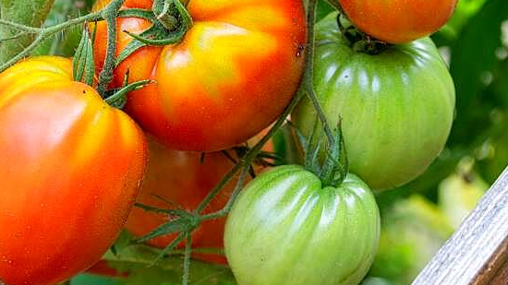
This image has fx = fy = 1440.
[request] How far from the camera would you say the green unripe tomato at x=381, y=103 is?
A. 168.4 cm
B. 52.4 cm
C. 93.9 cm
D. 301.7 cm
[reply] B
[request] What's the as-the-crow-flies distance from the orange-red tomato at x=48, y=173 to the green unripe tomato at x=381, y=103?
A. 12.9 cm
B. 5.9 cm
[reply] A
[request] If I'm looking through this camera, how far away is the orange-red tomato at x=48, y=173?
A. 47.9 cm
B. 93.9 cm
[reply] A
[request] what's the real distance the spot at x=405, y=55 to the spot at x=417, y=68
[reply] 0.7 cm
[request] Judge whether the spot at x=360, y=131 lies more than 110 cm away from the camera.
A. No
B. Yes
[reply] A
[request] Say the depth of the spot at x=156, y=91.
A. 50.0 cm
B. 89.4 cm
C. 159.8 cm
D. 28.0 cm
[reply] A
